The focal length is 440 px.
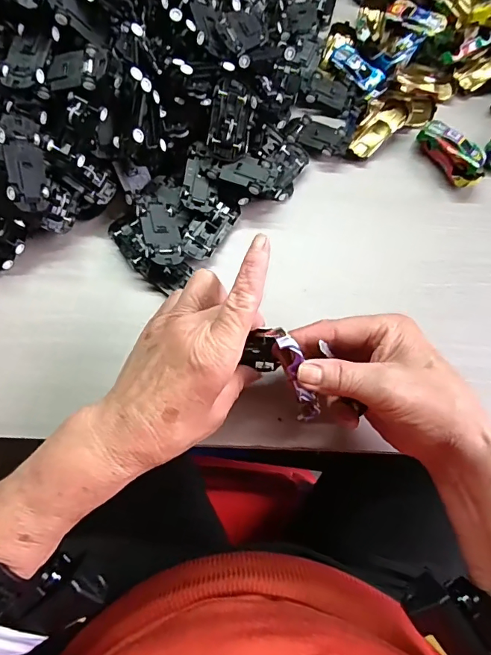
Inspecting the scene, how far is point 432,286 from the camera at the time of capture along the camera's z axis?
1.251 feet

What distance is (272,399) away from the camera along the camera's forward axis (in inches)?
13.46

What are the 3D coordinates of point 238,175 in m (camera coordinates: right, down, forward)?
(-0.006, -0.127, 0.368)

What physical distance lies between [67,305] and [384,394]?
10.07 inches

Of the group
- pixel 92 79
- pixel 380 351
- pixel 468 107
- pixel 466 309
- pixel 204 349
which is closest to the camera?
pixel 204 349

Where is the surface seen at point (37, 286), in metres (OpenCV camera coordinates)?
(-0.172, -0.034, 0.365)

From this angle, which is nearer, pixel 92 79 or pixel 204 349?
pixel 204 349

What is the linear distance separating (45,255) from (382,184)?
30.5 cm

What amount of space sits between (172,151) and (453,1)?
334 millimetres

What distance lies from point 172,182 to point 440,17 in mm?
322

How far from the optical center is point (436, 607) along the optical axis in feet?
0.897

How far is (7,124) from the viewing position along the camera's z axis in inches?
12.21

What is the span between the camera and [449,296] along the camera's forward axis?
38.2 cm

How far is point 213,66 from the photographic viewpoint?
1.155 ft

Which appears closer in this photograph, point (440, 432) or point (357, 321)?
point (440, 432)

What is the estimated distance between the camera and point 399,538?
1.474 ft

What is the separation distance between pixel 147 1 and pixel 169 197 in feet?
0.536

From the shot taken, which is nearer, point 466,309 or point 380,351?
point 380,351

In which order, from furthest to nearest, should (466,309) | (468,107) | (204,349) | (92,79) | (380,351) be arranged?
1. (468,107)
2. (466,309)
3. (92,79)
4. (380,351)
5. (204,349)

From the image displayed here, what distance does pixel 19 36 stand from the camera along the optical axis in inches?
13.16

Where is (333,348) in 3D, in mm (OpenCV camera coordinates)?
(58, 14, 292)

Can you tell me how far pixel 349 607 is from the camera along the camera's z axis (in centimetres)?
32.5

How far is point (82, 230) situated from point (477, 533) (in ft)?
1.209
